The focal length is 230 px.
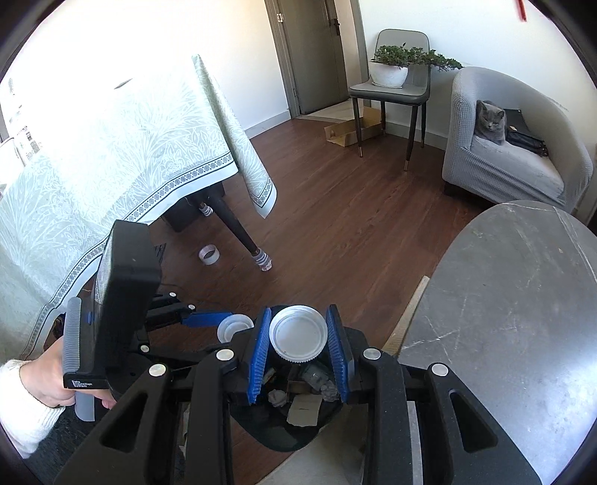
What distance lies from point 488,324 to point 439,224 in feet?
2.879

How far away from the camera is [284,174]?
1267 millimetres

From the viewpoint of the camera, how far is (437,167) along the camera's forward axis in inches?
43.23

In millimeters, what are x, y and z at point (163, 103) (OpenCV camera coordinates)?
(-247, -272, 301)

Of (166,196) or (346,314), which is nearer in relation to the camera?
(166,196)

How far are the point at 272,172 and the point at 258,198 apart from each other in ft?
2.765

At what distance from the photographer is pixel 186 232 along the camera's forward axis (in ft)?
3.568

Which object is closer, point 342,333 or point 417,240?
point 342,333

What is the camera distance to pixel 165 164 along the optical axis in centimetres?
37.6

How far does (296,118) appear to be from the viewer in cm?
198.1

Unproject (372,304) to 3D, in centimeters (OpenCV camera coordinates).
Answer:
(23.4, 16.5, 67.8)

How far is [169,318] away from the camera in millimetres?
189

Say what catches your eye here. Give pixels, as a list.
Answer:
- cloth-draped counter [93, 157]

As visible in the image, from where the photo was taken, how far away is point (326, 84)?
6.470 ft

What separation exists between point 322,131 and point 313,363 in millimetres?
1645

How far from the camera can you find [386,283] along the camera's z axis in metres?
0.716

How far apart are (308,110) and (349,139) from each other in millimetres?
1026

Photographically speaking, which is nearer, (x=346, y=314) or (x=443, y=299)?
(x=443, y=299)
